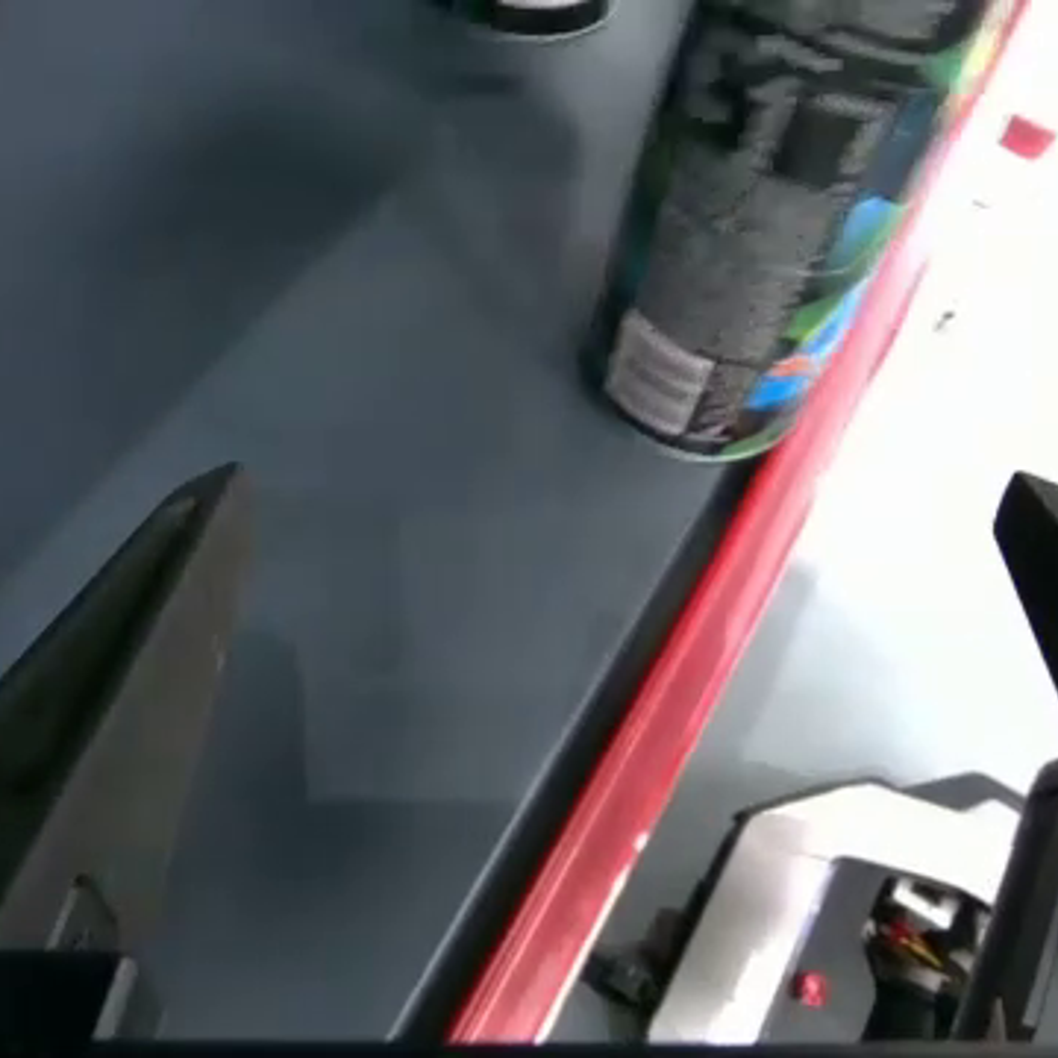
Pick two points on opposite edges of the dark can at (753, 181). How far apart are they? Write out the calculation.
Real size ≈ 5.4 cm
Opposite edges: (654, 133), (883, 246)
Apparent size = sqrt((883 - 654)^2 + (246 - 133)^2) = 255 px
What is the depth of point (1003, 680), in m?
1.168
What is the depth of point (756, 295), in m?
0.210
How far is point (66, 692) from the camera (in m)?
0.086
